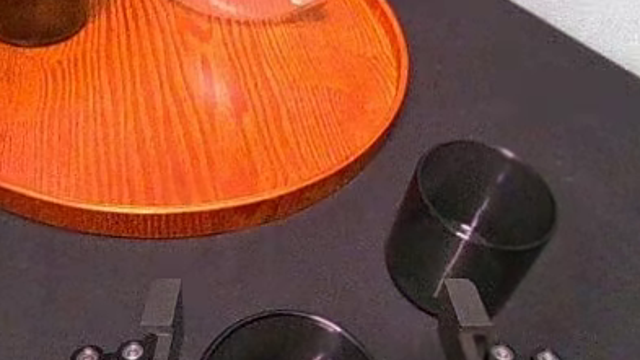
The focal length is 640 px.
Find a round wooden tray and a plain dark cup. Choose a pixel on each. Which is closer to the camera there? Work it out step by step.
Round wooden tray: pixel (176, 121), depth ≈ 36.8 cm
Plain dark cup: pixel (476, 210), depth ≈ 33.3 cm
Compare the depths: 33.3 < 36.8
Closer to the camera: plain dark cup
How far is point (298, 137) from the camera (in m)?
0.373
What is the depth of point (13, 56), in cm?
38.9
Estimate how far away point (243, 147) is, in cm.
36.1
